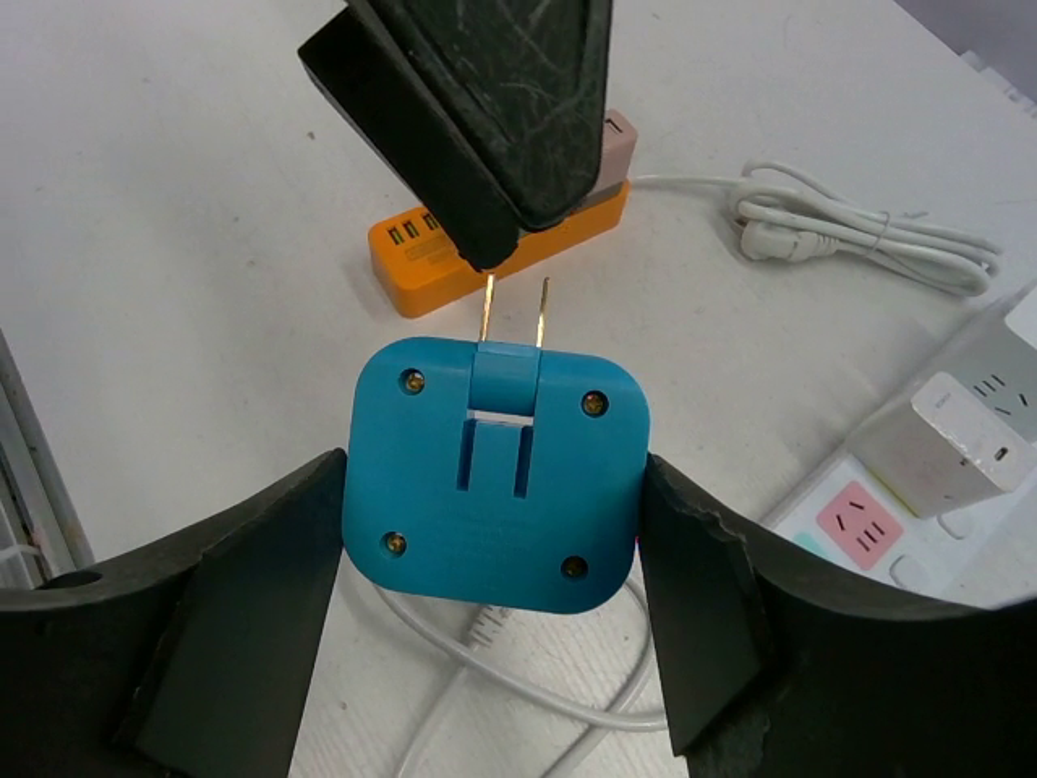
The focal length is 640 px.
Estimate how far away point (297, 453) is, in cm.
33.1
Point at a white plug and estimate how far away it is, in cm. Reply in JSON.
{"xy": [937, 446], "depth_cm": 27.9}
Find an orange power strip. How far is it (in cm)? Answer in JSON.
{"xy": [423, 274], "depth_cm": 34.6}
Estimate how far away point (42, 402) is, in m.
0.330
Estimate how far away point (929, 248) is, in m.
0.384
